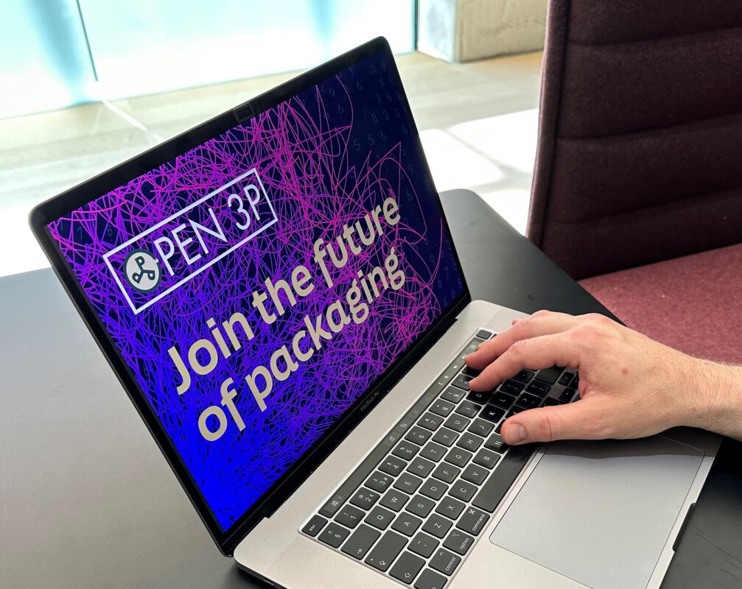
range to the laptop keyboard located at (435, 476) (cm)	82
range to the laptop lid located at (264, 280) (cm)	82
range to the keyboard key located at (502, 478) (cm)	82
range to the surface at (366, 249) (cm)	91
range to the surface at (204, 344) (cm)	77
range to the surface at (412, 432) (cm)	86
